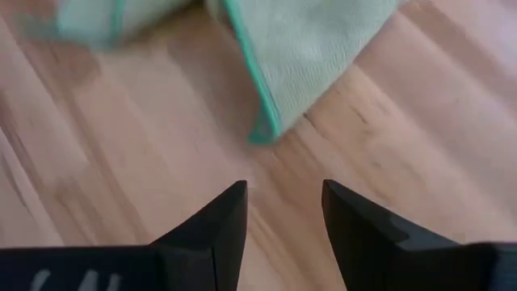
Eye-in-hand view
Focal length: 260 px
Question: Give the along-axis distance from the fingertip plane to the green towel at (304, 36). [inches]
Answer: Roughly 3.6 in.

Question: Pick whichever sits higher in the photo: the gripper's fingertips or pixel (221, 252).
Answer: The gripper's fingertips are higher in the photo.

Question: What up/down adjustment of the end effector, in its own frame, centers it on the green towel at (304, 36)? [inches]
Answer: Move 2.5 in up.

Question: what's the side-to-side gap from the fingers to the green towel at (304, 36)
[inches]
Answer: It's 0.7 in to the right.

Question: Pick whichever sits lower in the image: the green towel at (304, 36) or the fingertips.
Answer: In the image, the fingertips appear lower than the green towel at (304, 36).

